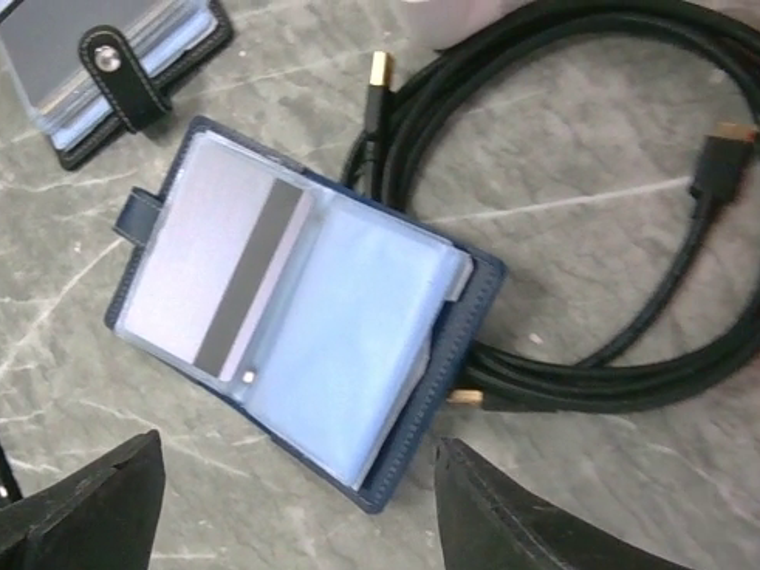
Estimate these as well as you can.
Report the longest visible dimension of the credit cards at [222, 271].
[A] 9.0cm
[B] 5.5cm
[A]
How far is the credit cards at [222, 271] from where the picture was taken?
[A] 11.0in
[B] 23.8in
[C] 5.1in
[A]
